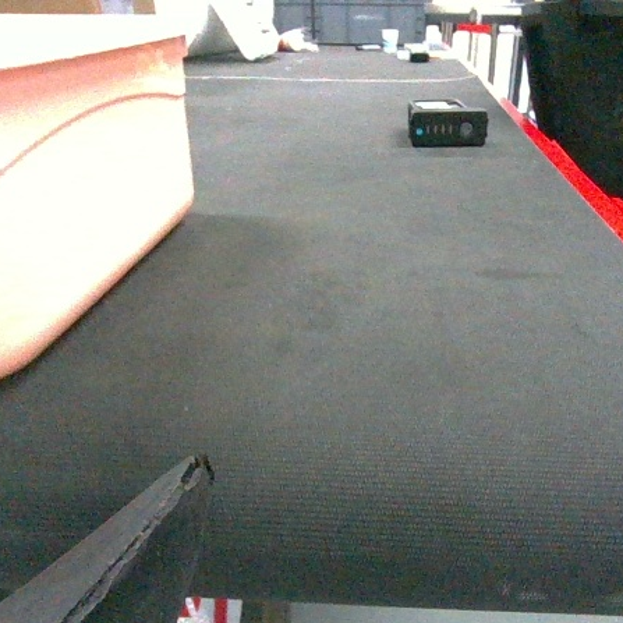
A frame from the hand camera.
[request] How far does the TCP still need to travel forward to reach the level of the box near [39, 183]? I need it in centimeters. Leave out the unit.
[reply] 18.1
[request] Is the box near [39, 183] left or right of the gripper, and by how much? I need it in centimeters.
[reply] left: 16.9
[request] Seen from my wrist camera, is the box near [39, 183] above or below my line, and how far? I need it in centimeters.
[reply] up: 0.7
